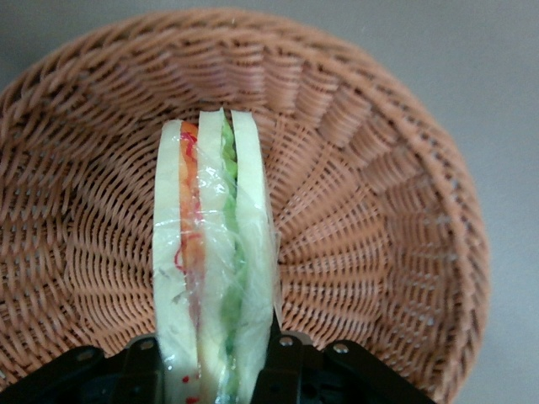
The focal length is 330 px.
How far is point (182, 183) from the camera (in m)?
0.148
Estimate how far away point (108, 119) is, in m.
0.188
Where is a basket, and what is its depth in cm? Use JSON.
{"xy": [379, 209], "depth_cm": 20.4}
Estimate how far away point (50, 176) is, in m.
0.191
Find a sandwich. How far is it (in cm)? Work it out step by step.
Pixel: (215, 270)
Edges: (152, 260), (277, 254)
Size in pixels = √((277 − 152)² + (260 − 254)²) = 125 px
Physical size ≈ 5.4 cm
Depth = focal length × physical size ÷ size in pixels = 330 × 5.4 ÷ 125 = 14.3 cm
